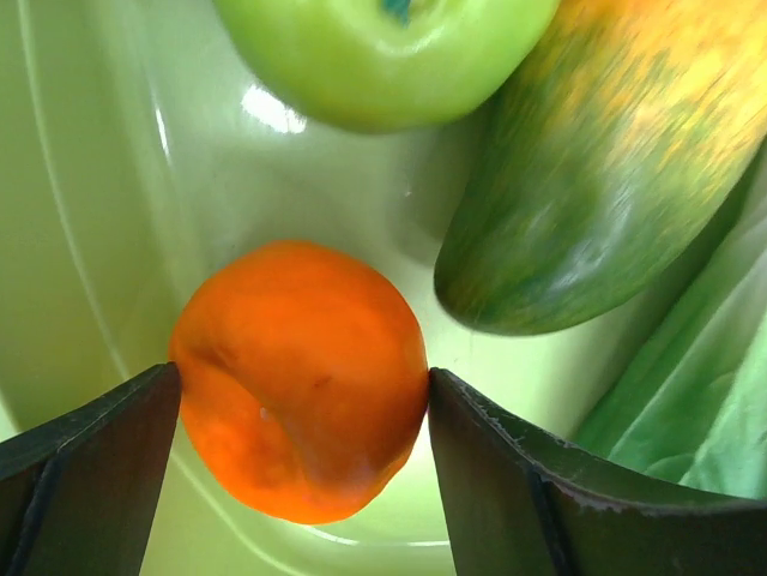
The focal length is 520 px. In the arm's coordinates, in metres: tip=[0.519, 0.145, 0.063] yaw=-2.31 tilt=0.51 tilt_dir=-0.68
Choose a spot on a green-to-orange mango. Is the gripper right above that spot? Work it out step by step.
Green-to-orange mango: at (636, 107)
Where the gripper would land: (302, 375)
Offset right in the image: about 0.073 m
Offset up in the image: about 0.073 m
Image right, in the arm's axes = (cos(yaw), sin(yaw)) = (cos(-2.31), sin(-2.31)) = (-0.674, -0.739)
Image up, in the arm's axes = (-sin(yaw), cos(yaw)) = (0.739, -0.674)
Move = offset right * image right + offset up * image up = 0.073 * (-0.674, -0.739) + 0.073 * (0.739, -0.674) = (0.005, -0.103) m
Goal = tip + move = (0.519, 0.145) + (0.005, -0.103) = (0.524, 0.042) m
Length of the move = sqrt(0.005^2 + (-0.103)^2) = 0.103 m
Lined up (within 0.02 m)? 0.103 >= 0.02, so no
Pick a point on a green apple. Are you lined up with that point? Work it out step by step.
Green apple: at (379, 65)
Where the gripper would land: (302, 375)
Offset right in the image: about 0.018 m
Offset up in the image: about 0.080 m
Image right, in the arm's axes = (cos(yaw), sin(yaw)) = (cos(-2.31), sin(-2.31)) = (-0.674, -0.739)
Image up, in the arm's axes = (-sin(yaw), cos(yaw)) = (0.739, -0.674)
Move = offset right * image right + offset up * image up = 0.018 * (-0.674, -0.739) + 0.080 * (0.739, -0.674) = (0.047, -0.067) m
Goal = tip + move = (0.519, 0.145) + (0.047, -0.067) = (0.566, 0.078) m
Length of the move = sqrt(0.047^2 + (-0.067)^2) = 0.082 m
Lined up (within 0.02 m)? 0.082 >= 0.02, so no
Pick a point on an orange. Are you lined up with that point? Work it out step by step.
Orange: at (297, 354)
Where the gripper would land: (302, 375)
Offset right in the image: about 0.001 m
Offset up in the image: about 0.016 m
Image right, in the arm's axes = (cos(yaw), sin(yaw)) = (cos(-2.31), sin(-2.31)) = (-0.674, -0.739)
Image up, in the arm's axes = (-sin(yaw), cos(yaw)) = (0.739, -0.674)
Move = offset right * image right + offset up * image up = 0.001 * (-0.674, -0.739) + 0.016 * (0.739, -0.674) = (0.011, -0.012) m
Goal = tip + move = (0.519, 0.145) + (0.011, -0.012) = (0.530, 0.133) m
Length of the move = sqrt(0.011^2 + (-0.012)^2) = 0.016 m
Lined up (within 0.02 m)? 0.016 < 0.02, so yes
